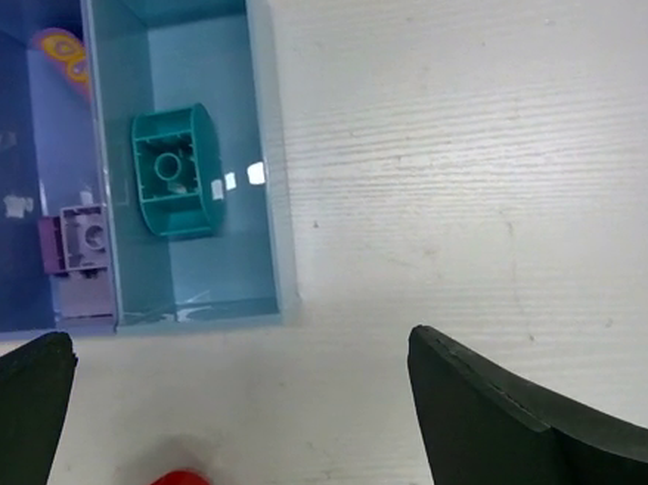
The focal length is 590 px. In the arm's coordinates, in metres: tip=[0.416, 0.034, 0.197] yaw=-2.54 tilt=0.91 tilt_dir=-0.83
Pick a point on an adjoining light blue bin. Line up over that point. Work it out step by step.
Adjoining light blue bin: pixel (183, 27)
Spot straight below the gripper: (308, 310)
Gap right in the picture ≈ -0.064 m
Gap up in the picture ≈ 0.157 m
Picture right, in the arm's axes = (cos(yaw), sin(yaw)) = (cos(-2.54), sin(-2.54)) = (-0.824, -0.566)
Picture up, in the arm's axes = (-sin(yaw), cos(yaw)) = (0.566, -0.824)
Move = gap right × picture right + gap up × picture up = -0.064 × (-0.824, -0.566) + 0.157 × (0.566, -0.824) = (0.142, -0.093) m
Goal = tip + move = (0.416, 0.034) + (0.142, -0.093) = (0.558, -0.059) m
Distance to move = √(0.142² + (-0.093)²) = 0.170 m
Lined up already (within 0.02 m)? 0.170 ≥ 0.02, so no
